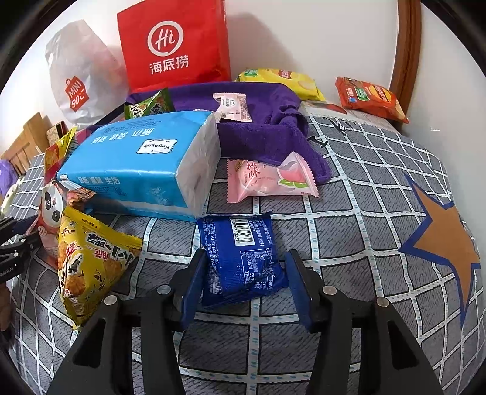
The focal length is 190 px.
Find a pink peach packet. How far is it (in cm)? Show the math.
Location: (248, 177)
Edges: (227, 179), (312, 173)
Apparent size = sqrt((312 - 227)^2 + (179 - 173)^2) = 85 px
True size: about 7.0 cm
Distance from the camera = focal length * true size / apparent size = 190 * 7.0 / 85 = 15.6 cm
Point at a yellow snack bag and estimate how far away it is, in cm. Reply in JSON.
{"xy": [299, 83], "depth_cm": 31.1}
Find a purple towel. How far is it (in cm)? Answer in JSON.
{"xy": [277, 131], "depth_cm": 16.1}
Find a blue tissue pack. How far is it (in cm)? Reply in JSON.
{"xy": [154, 165], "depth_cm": 10.1}
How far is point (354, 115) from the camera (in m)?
0.308
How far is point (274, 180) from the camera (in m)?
0.140
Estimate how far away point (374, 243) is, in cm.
11.9
